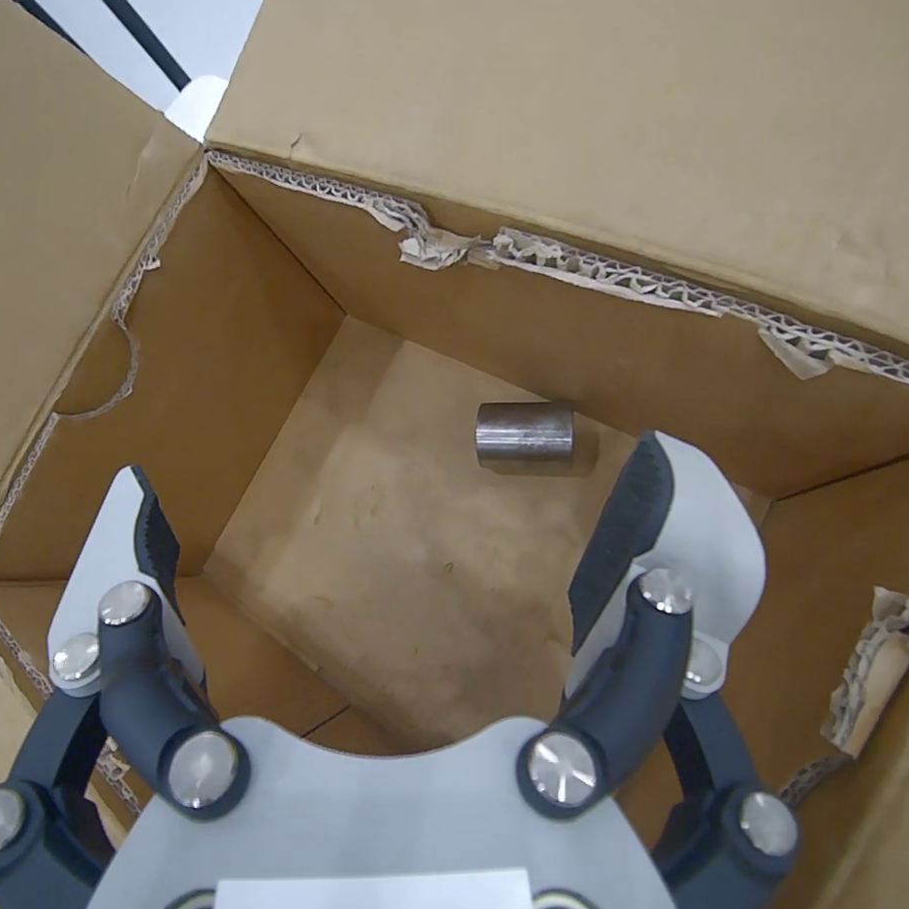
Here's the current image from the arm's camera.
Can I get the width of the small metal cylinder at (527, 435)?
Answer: Something like 5.2 cm.
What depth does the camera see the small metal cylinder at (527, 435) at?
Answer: It's about 25.9 cm away.
